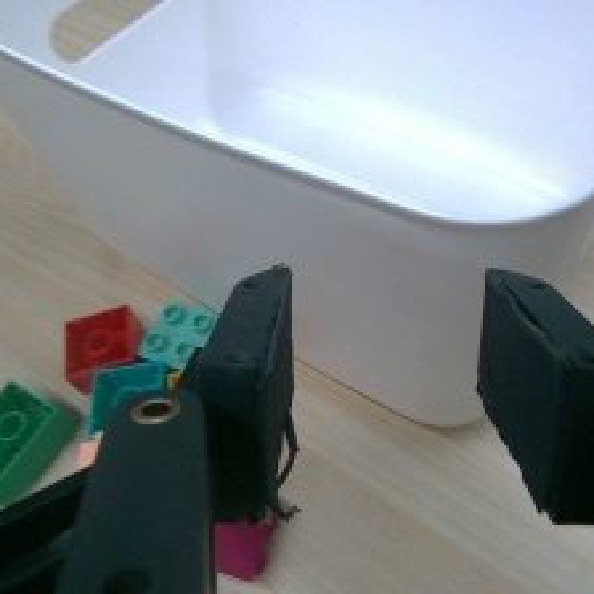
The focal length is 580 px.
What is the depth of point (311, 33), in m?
0.344
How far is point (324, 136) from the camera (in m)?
0.360
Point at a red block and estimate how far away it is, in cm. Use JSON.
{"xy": [102, 335], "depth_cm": 27.2}
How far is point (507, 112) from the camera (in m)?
0.306
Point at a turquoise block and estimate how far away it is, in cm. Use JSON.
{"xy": [181, 330], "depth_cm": 27.1}
